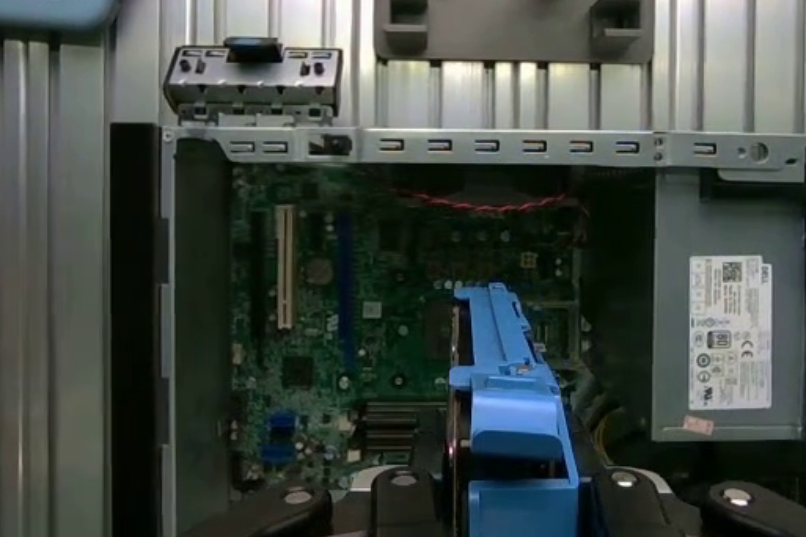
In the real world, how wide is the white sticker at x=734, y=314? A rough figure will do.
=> 4 centimeters
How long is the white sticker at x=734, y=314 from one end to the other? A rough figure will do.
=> 8 centimeters
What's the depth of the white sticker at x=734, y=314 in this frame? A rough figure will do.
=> 31 centimeters
